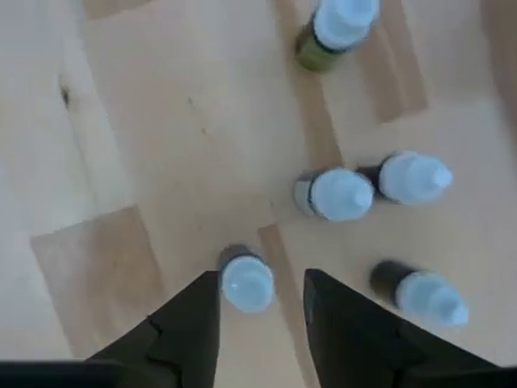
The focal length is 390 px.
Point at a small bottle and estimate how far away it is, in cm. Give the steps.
Location: (336, 191)
Edge pixels: (333, 169), (333, 220)
Apparent size = 220 - 169 = 51 px
True size: about 1.7 cm
Distance = focal length * true size / apparent size = 390 * 1.7 / 51 = 13.0 cm
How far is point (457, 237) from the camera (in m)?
0.173
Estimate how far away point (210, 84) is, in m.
0.159
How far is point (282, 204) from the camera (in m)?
0.166
